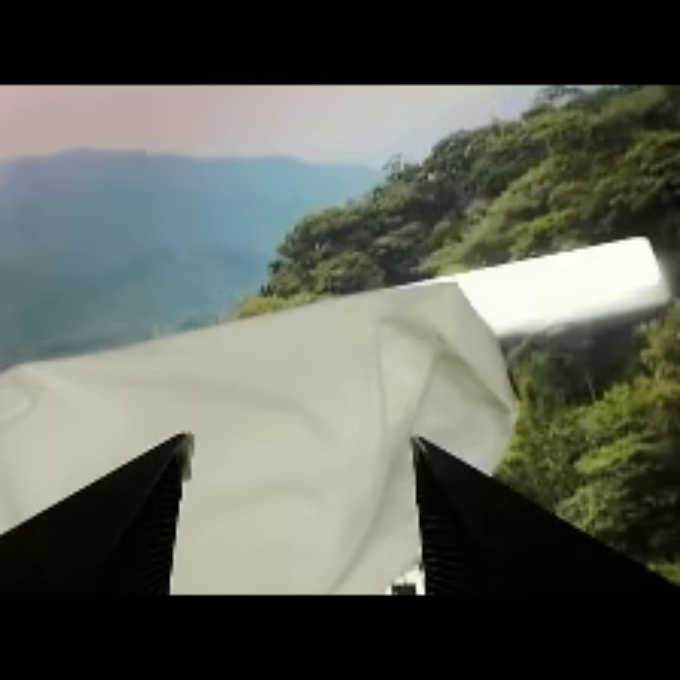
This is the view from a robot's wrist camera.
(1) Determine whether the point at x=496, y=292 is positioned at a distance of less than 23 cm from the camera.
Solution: No.
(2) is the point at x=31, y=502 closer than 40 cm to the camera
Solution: No.
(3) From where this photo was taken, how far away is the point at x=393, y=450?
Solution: 46.7 cm.
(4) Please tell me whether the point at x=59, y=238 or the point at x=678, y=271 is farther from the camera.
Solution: The point at x=59, y=238.
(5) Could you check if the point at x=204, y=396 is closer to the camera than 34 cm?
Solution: No.
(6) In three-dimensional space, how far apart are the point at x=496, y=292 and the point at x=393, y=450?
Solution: 13.1 cm.
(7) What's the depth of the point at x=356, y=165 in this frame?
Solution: 52.6 cm.
